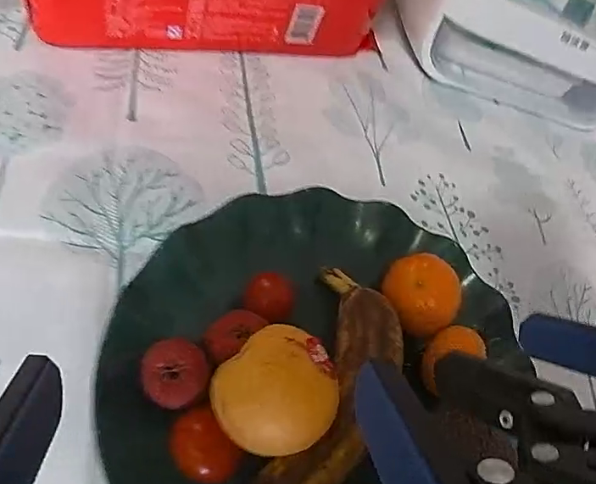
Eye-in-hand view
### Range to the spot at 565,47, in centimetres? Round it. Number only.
38

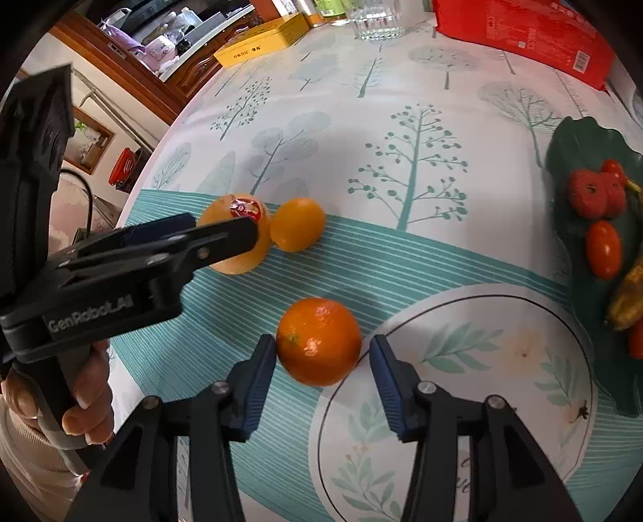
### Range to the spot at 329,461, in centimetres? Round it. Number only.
12

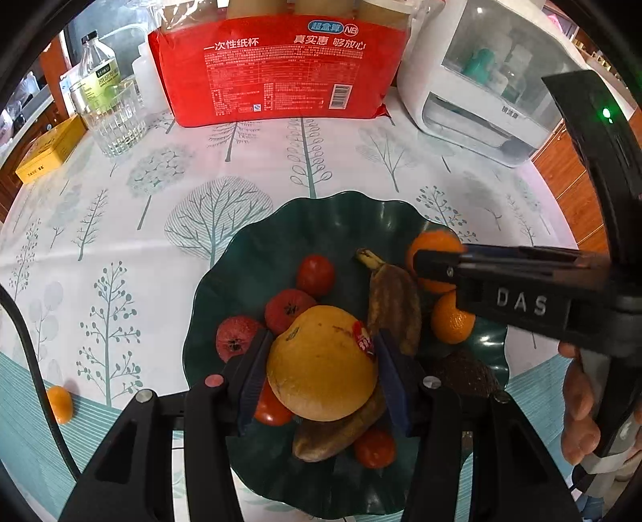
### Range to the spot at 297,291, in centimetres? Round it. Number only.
15

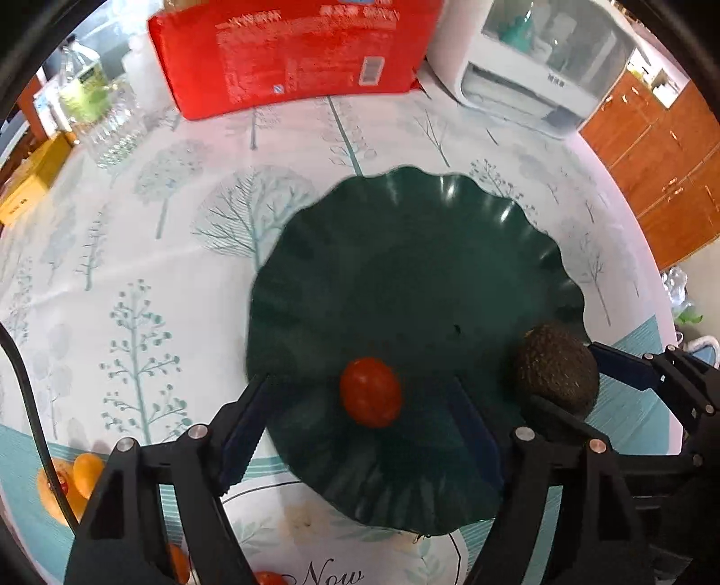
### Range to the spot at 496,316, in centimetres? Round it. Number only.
18

